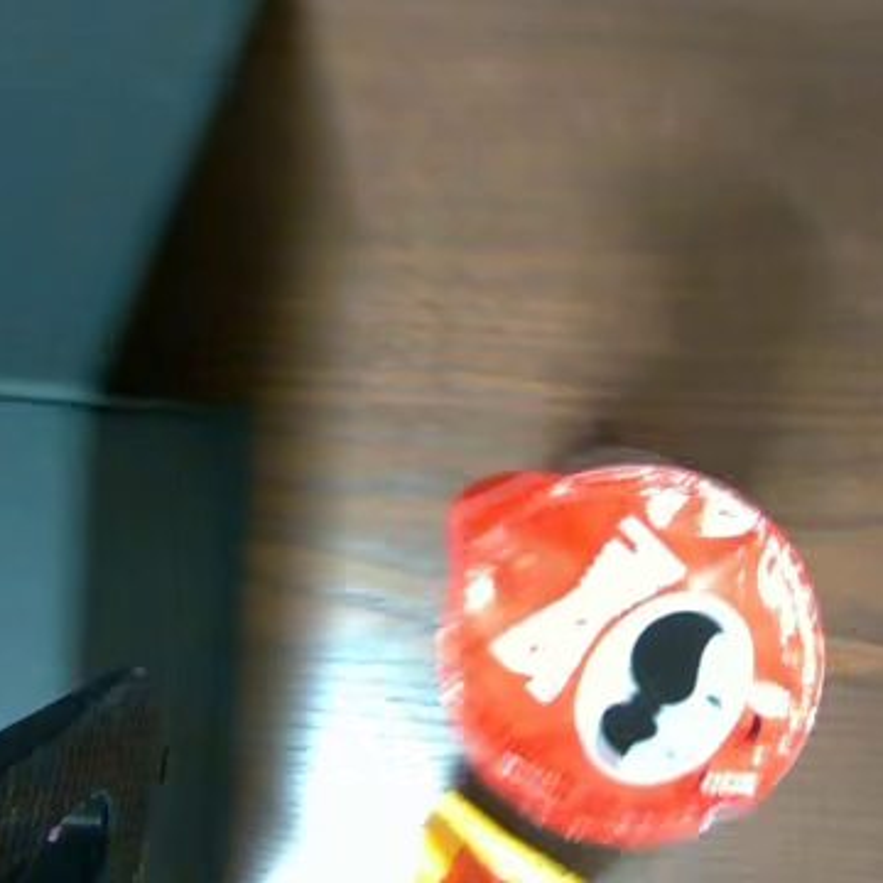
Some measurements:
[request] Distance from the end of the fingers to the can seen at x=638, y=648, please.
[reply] 5.4 centimeters.
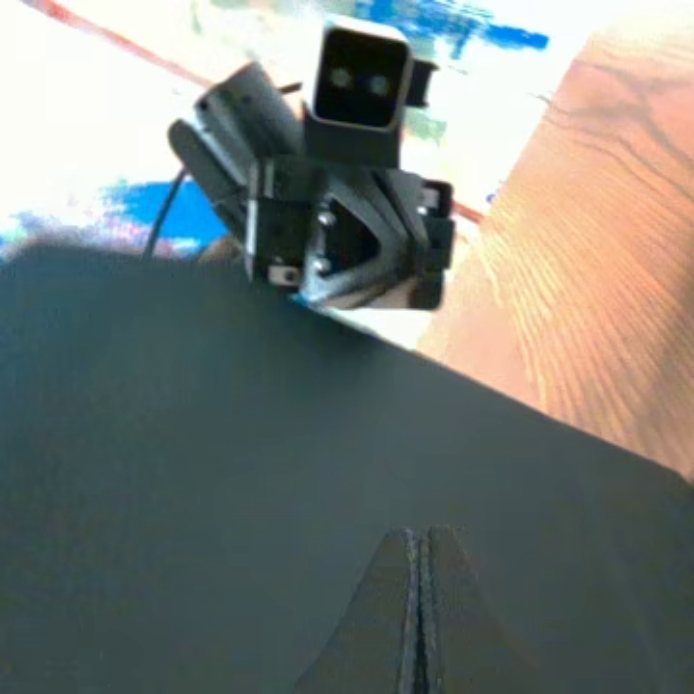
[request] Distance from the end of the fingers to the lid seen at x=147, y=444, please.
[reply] 11.8 centimeters.
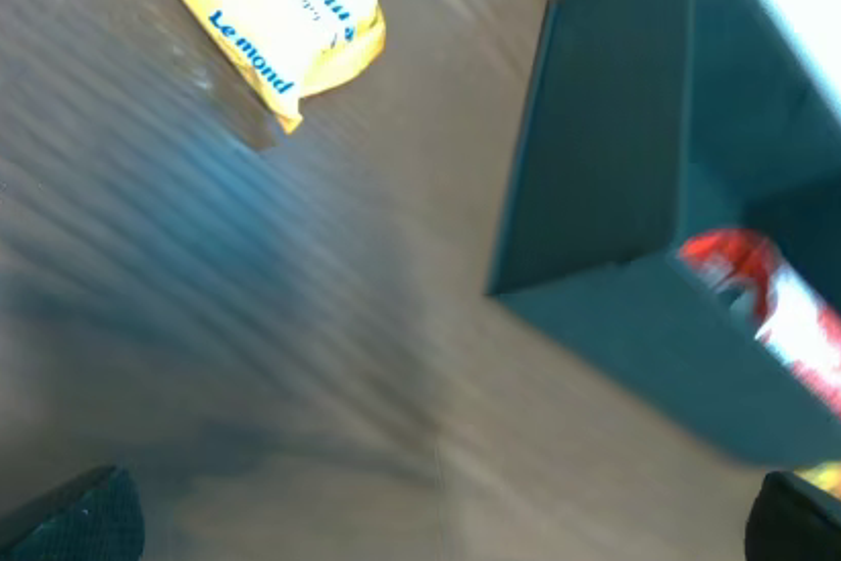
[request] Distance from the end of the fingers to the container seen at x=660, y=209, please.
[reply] 14.6 centimeters.
